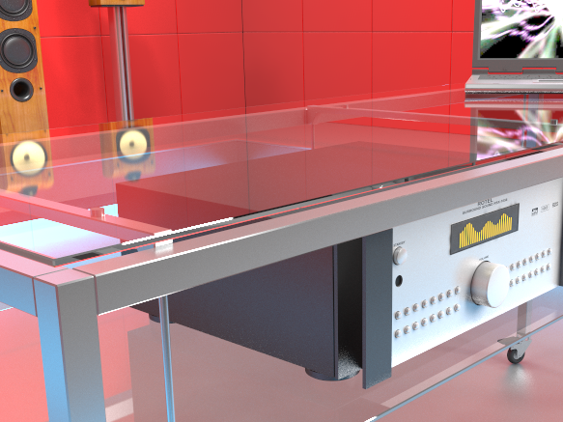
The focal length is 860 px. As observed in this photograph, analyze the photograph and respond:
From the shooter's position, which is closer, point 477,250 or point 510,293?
point 477,250

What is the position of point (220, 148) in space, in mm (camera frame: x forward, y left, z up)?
(892, 62, 64)

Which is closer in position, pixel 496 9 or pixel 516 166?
pixel 516 166

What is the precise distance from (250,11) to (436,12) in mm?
1331

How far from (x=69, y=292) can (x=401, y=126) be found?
2.05ft

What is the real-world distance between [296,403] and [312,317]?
0.26ft

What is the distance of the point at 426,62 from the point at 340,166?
146 inches

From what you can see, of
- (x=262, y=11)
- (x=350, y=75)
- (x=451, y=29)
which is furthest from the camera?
(x=262, y=11)

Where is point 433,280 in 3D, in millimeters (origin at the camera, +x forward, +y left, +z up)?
(836, -150, -68)

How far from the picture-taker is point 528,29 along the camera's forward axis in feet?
5.42

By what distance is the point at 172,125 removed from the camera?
110 cm

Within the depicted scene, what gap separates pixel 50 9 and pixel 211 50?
105cm

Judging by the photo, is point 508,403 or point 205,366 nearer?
point 205,366

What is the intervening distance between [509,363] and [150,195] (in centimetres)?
159

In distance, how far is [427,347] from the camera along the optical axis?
2.77ft

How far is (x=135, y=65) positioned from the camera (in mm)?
4730

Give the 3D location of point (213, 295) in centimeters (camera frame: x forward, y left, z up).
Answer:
(89, 7, -9)

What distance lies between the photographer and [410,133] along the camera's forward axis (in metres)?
0.97

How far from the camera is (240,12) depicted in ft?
17.1

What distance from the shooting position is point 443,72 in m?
4.28

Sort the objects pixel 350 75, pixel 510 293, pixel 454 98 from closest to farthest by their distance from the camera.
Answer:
pixel 510 293, pixel 454 98, pixel 350 75

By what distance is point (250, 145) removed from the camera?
0.91 metres

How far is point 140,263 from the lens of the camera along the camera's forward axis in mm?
525
